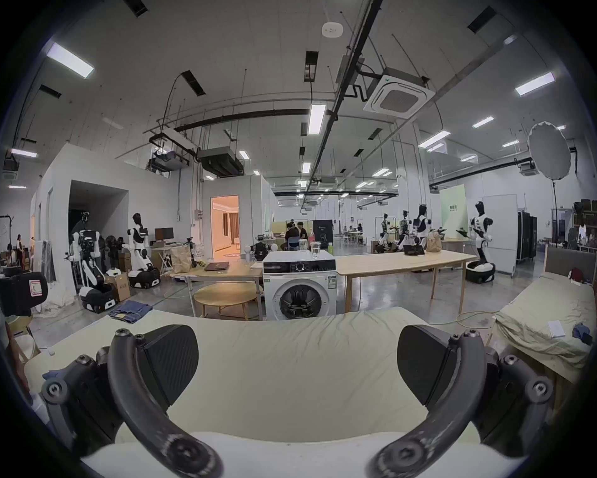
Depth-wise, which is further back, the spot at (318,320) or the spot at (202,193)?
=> spot at (202,193)
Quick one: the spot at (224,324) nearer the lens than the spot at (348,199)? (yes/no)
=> yes
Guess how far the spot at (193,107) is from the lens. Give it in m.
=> 3.96
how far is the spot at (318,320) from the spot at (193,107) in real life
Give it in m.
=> 6.45
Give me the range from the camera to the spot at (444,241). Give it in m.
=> 3.29
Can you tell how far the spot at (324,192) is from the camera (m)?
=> 7.81
